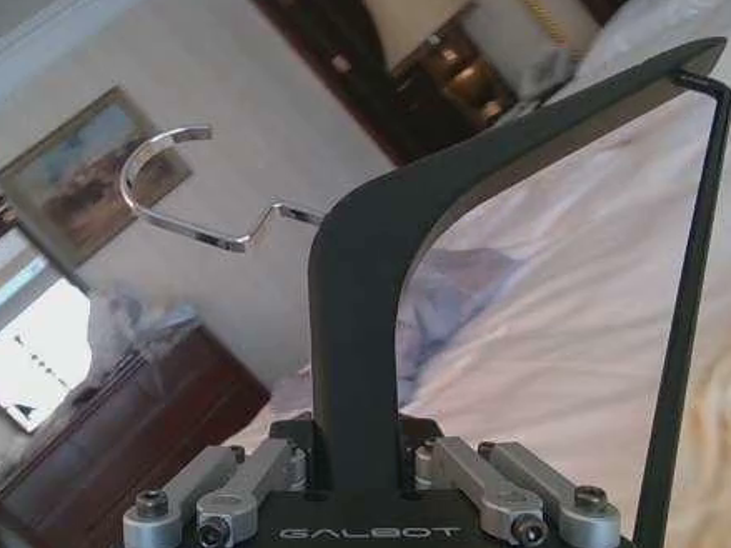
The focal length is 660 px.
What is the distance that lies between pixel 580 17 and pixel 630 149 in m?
1.46

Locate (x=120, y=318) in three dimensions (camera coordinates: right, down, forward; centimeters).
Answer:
(-107.4, 19.8, 280.0)

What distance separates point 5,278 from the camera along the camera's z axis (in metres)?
3.03

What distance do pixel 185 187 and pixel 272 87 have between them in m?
0.79

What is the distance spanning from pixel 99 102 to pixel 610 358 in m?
3.27

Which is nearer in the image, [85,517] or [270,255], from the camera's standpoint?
[85,517]

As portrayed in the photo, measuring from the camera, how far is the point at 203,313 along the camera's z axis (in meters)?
3.43

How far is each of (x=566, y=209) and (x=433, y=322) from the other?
34.2cm

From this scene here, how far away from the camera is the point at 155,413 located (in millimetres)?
2805

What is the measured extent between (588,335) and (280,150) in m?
3.14

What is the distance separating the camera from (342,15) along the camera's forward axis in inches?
148.66

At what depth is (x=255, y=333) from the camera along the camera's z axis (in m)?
3.53

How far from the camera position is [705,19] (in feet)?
4.49

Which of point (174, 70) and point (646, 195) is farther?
point (174, 70)

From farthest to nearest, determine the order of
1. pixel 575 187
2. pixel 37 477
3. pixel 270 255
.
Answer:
pixel 270 255 → pixel 37 477 → pixel 575 187

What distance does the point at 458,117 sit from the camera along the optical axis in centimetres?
393.8

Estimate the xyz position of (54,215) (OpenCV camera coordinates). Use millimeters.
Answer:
(-1563, -293, 3179)

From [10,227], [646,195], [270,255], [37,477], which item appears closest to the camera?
[646,195]

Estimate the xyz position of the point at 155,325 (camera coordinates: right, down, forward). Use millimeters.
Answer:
(-934, 230, 2854)

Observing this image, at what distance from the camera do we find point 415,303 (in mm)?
1115

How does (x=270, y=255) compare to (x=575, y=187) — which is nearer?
(x=575, y=187)

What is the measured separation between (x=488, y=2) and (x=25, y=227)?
7.742ft

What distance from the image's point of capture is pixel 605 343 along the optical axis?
0.73 metres
